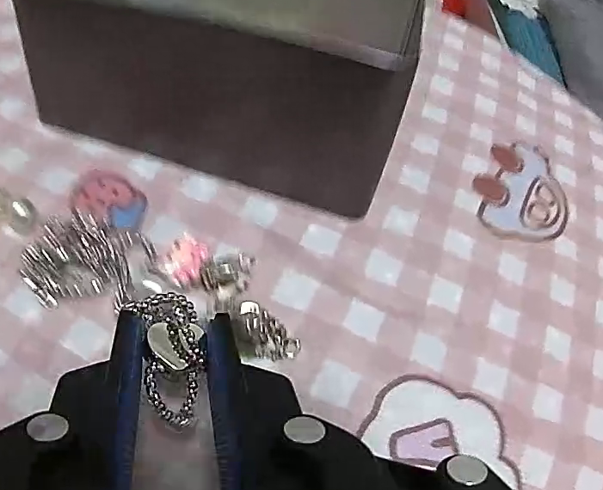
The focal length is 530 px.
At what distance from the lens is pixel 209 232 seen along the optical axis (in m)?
0.180

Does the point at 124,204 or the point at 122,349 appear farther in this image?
the point at 124,204

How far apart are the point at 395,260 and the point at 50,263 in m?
0.117

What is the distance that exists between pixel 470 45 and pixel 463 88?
4.7 centimetres

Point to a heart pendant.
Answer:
[170,348]

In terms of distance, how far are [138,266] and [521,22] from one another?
1029 millimetres

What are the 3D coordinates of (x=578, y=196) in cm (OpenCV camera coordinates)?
(13.3, -1.9, 22.8)

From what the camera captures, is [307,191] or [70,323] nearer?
[70,323]

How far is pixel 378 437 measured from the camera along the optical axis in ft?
0.481

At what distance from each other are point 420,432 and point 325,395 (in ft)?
0.102

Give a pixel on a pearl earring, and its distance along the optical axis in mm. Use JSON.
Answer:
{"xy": [14, 209], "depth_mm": 169}

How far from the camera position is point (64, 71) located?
17.3 centimetres

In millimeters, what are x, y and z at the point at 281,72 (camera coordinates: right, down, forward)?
(-5, -51, 153)

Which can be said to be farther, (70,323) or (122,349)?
(70,323)

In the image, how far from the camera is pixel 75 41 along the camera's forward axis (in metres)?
0.161

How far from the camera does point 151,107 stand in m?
0.176

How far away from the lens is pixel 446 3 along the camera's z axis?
114.9 cm

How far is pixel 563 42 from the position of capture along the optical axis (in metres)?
0.851

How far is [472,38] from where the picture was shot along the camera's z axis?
0.293 metres
